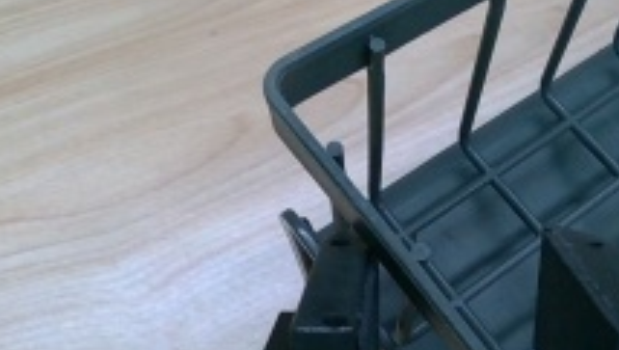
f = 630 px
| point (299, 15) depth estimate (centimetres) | 24 |
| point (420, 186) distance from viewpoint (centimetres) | 16 |
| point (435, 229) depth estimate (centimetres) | 15 |
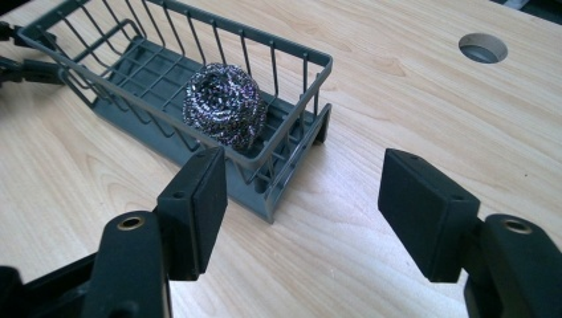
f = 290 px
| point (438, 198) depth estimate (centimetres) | 7 |
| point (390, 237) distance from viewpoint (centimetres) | 23 |
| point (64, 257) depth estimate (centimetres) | 24 |
